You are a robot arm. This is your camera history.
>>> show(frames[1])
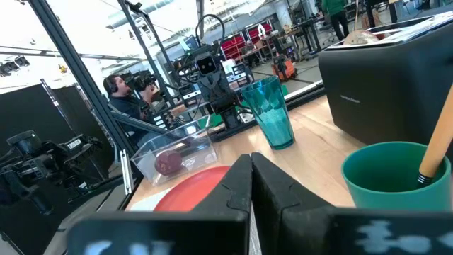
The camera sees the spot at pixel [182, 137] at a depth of 0.749 m.
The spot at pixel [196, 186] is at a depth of 0.495 m.
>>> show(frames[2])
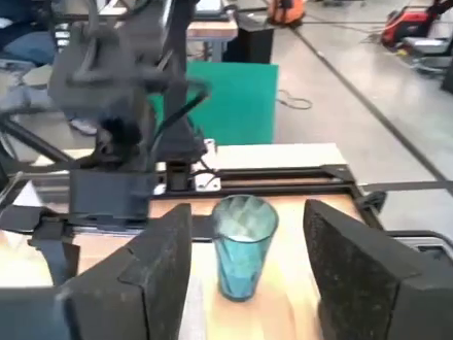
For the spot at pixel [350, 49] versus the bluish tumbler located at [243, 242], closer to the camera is the bluish tumbler located at [243, 242].
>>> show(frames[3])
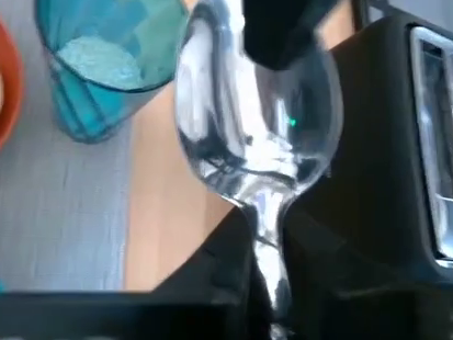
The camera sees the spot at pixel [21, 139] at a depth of 0.303 m.
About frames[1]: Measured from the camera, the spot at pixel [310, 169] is 0.417 m away.
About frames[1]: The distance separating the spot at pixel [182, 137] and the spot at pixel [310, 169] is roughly 0.446 m.
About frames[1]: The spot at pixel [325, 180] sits 0.372 m from the camera.
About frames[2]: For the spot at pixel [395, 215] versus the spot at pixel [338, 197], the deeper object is the spot at pixel [395, 215].
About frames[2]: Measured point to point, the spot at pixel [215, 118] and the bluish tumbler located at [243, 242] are 1.604 m apart.
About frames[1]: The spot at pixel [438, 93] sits 0.256 m from the camera.
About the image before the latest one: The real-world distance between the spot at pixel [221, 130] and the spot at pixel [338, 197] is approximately 1.356 m.
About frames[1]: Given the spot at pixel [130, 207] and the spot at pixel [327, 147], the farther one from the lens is the spot at pixel [130, 207].
